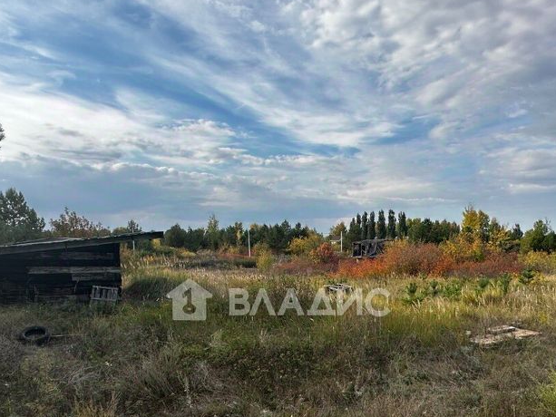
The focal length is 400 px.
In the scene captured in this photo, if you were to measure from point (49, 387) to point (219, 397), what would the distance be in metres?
1.79

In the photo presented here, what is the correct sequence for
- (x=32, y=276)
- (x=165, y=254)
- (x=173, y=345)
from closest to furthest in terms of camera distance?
(x=173, y=345)
(x=32, y=276)
(x=165, y=254)

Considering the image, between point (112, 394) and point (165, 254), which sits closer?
point (112, 394)

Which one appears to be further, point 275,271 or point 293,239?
point 293,239

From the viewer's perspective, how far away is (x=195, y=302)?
8.27m

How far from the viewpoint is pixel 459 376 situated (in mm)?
4523

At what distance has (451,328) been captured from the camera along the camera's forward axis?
244 inches

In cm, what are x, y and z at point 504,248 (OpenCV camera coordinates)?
(1466, 255, 2589)

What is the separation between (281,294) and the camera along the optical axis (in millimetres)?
7776

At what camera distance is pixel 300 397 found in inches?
160

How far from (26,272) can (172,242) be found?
83.5 ft

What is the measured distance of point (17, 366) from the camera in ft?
17.0

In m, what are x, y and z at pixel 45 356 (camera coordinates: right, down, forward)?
(-2.97, 1.89, 5.19)

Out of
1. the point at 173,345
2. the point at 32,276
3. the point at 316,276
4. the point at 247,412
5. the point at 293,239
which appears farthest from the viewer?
the point at 293,239

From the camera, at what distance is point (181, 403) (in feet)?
14.4

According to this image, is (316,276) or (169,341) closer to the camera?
(169,341)

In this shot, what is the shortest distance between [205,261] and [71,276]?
14.2m

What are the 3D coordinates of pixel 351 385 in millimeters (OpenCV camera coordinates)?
(799, 1920, 4421)

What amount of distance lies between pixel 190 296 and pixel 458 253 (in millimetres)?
17319

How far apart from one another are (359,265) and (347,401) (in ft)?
49.3

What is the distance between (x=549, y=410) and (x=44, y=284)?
991 centimetres

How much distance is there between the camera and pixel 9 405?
13.7 ft

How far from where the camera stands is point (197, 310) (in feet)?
25.7
